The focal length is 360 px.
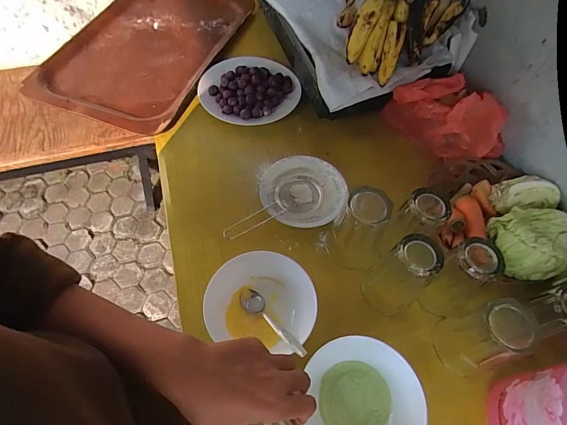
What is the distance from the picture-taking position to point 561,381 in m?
0.35

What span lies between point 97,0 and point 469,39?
1094mm

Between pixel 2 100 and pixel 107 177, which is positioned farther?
pixel 107 177

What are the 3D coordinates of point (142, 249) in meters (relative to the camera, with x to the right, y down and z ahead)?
(-0.553, 0.144, 1.402)

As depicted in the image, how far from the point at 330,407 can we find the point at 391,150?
468 millimetres

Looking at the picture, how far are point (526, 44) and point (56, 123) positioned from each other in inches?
45.37

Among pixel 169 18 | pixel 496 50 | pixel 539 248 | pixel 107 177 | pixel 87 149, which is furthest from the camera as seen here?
pixel 107 177

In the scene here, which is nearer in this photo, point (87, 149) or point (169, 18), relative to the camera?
point (169, 18)

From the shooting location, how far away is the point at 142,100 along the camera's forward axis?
0.71m

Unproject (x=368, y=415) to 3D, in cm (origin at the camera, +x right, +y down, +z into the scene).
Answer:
(10.5, 25.2, 44.3)

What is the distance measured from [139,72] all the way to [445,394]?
0.79 m

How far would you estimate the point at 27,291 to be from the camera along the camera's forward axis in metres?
0.29

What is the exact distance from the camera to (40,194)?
5.046 feet

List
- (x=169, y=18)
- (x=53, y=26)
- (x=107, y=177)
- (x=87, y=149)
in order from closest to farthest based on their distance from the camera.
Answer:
(x=169, y=18), (x=87, y=149), (x=53, y=26), (x=107, y=177)

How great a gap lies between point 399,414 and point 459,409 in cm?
10.6

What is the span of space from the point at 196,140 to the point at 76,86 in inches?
11.01

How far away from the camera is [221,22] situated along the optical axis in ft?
2.79

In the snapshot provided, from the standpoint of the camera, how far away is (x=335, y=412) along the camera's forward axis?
44.2 centimetres

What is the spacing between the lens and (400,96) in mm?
634

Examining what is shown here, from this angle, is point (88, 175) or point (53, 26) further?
point (88, 175)

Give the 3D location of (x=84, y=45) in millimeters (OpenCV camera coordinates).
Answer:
(-429, -359, 770)

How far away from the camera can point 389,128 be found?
69.9 centimetres

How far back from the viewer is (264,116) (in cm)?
68.3
